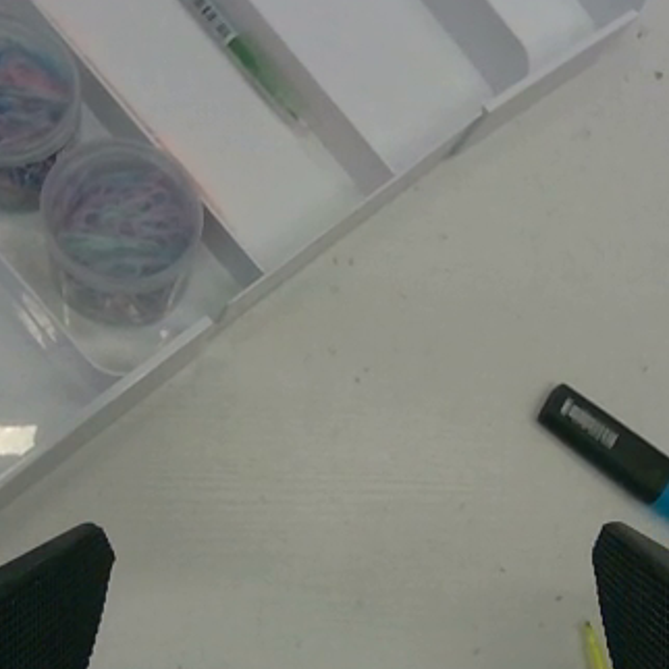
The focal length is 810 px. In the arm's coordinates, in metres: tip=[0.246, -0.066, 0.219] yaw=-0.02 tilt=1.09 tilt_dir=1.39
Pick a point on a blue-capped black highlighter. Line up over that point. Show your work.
Blue-capped black highlighter: pixel (626, 458)
Going straight down, the gripper lands at: (211, 601)
Offset right in the image ≈ 0.199 m
Offset up in the image ≈ 0.072 m
Image right, in the arm's axes = (cos(yaw), sin(yaw)) = (cos(-0.02), sin(-0.02)) = (1.000, -0.020)
Image up, in the arm's axes = (-sin(yaw), cos(yaw)) = (0.020, 1.000)
Move = offset right × image right + offset up × image up = 0.199 × (1.000, -0.020) + 0.072 × (0.020, 1.000) = (0.200, 0.068) m
Goal = tip + move = (0.246, -0.066) + (0.200, 0.068) = (0.446, 0.002) m
Distance to move = √(0.200² + 0.068²) = 0.211 m
Lined up before moving (within 0.02 m)? 0.211 ≥ 0.02, so no
